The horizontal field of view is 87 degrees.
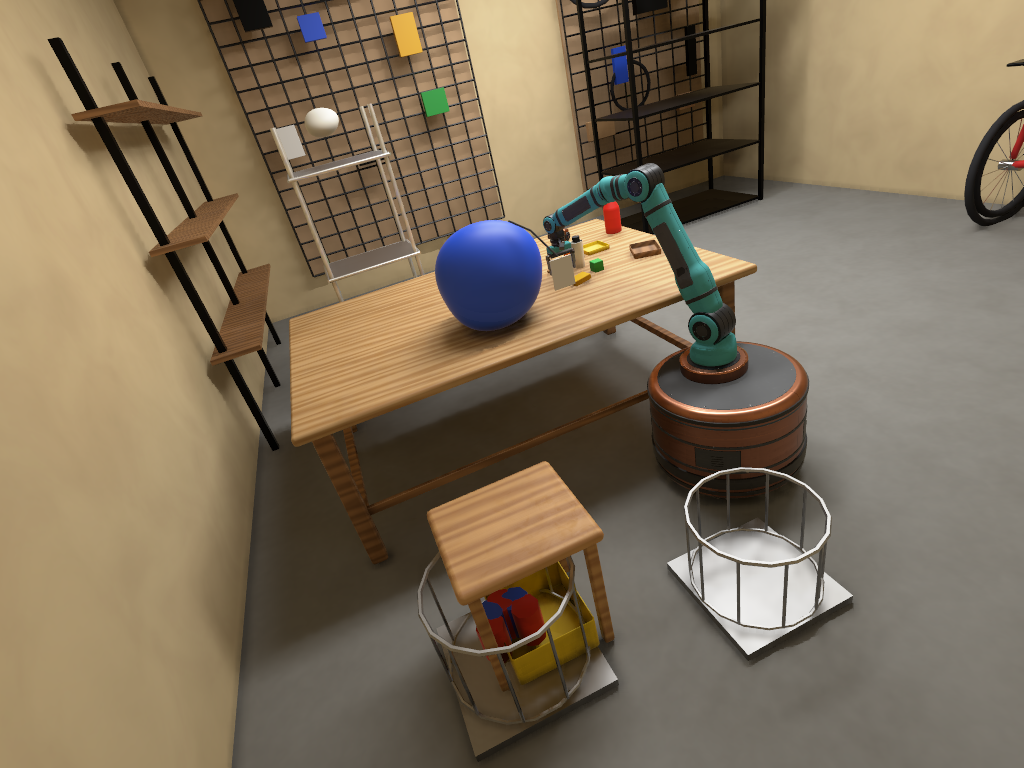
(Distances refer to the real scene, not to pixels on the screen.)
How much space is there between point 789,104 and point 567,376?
4.316 meters

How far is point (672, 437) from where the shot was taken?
210.2cm

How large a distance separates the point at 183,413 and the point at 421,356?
44.09 inches

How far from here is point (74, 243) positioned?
196.5 cm

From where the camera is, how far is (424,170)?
5248 millimetres

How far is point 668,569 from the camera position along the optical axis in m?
1.933

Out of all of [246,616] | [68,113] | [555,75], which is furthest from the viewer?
[555,75]

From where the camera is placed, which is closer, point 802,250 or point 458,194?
point 802,250

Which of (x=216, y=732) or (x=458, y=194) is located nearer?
(x=216, y=732)

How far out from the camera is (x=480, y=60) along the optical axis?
5179 mm

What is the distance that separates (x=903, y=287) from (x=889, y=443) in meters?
1.612

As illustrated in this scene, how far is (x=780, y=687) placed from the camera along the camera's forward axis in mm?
1521

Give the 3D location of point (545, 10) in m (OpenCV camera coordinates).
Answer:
(0.324, -3.609, 5.207)

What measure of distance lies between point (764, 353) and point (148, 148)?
12.702ft

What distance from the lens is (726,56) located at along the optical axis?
596.6 cm

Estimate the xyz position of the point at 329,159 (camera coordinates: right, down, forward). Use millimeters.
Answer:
(-1689, -2078, 4988)

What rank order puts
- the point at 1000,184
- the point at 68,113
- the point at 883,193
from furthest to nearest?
the point at 883,193 → the point at 1000,184 → the point at 68,113

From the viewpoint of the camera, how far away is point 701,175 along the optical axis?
654.7 cm

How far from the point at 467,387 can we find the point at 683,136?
4557 mm

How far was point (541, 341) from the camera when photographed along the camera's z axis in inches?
80.72

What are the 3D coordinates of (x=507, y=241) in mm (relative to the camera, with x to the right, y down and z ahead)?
(-17, -539, 2038)

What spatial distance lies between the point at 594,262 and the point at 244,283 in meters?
3.016

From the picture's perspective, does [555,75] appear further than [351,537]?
Yes
